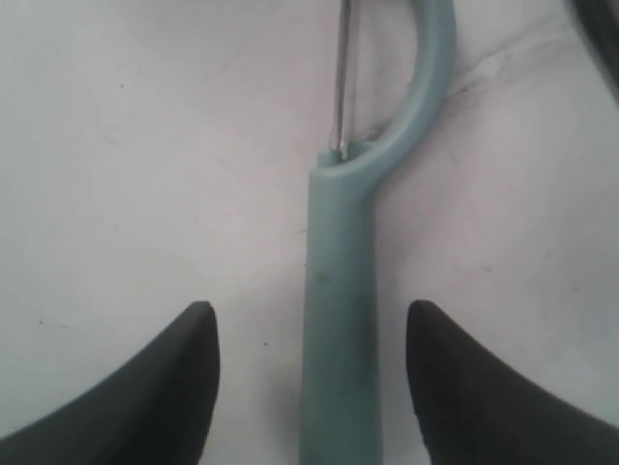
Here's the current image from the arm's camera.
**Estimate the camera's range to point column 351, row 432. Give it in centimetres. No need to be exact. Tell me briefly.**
Looks like 12 cm.

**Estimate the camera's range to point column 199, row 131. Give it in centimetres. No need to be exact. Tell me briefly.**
Looks like 13 cm.

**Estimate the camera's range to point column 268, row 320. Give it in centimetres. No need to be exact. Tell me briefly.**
Looks like 14 cm.

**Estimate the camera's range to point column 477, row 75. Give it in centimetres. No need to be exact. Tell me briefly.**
Looks like 13 cm.

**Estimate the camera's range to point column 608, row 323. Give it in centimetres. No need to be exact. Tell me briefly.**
Looks like 15 cm.

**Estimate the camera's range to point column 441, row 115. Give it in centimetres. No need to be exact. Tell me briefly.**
Looks like 13 cm.

